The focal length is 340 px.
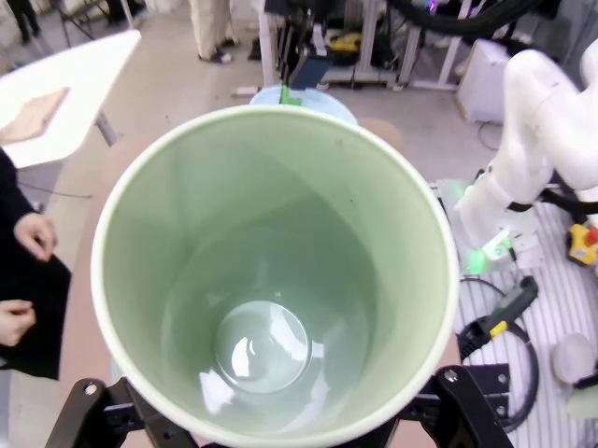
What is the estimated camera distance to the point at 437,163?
1.72 m

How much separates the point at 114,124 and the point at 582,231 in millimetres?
2399

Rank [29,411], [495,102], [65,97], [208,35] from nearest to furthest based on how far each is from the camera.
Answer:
[65,97] < [29,411] < [495,102] < [208,35]

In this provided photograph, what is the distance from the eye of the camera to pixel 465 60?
197.8 cm

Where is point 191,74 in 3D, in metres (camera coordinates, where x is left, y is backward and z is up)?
(0.719, -2.167, 1.119)

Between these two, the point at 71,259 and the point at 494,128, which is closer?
the point at 71,259

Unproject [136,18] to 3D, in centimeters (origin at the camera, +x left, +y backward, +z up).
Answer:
(164.3, -282.8, 225.7)

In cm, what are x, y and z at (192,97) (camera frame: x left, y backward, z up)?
(64.3, -202.3, 86.9)

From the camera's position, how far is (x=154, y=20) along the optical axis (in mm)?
2756

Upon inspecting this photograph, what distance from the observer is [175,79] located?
7.032ft

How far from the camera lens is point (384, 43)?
1768 mm

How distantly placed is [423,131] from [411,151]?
0.21 meters

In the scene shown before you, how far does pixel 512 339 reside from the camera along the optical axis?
1.832 ft

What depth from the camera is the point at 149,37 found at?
2547 mm

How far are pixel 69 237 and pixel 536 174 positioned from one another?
1.92 meters

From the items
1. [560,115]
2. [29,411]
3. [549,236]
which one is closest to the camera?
[560,115]

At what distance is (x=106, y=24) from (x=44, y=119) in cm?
314.6

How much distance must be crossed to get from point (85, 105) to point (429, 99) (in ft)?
6.52

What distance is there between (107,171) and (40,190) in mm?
1630

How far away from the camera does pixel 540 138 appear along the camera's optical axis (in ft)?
1.30

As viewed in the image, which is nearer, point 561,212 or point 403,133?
point 561,212

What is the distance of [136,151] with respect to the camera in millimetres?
618

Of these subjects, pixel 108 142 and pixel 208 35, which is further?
pixel 208 35
